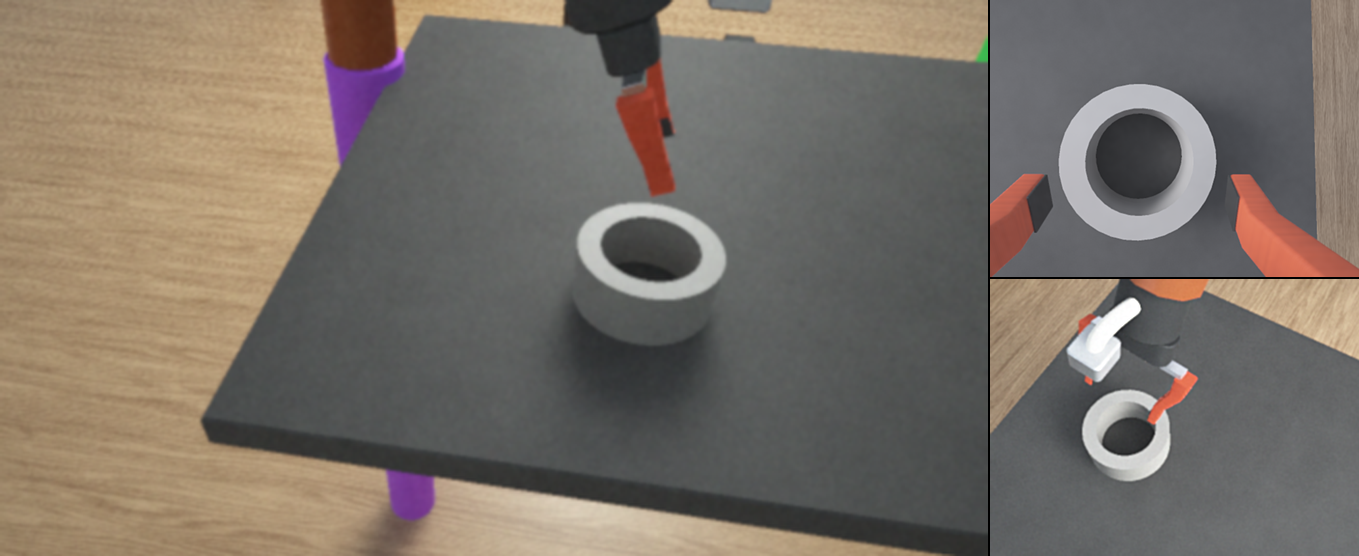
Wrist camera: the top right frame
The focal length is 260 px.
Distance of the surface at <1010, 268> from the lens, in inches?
Relative to the camera, the surface at <1010, 268> sits at a depth of 8.5 in.
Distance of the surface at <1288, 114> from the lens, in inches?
Relative to the camera, the surface at <1288, 114> sits at a depth of 9.8 in.
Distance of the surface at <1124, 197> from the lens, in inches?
Relative to the camera, the surface at <1124, 197> sits at a depth of 8.9 in.
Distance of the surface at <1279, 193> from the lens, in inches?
Relative to the camera, the surface at <1279, 193> sits at a depth of 9.8 in.
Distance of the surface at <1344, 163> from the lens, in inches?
Relative to the camera, the surface at <1344, 163> sits at a depth of 51.9 in.
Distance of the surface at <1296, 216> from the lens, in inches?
Relative to the camera, the surface at <1296, 216> sits at a depth of 10.0 in.
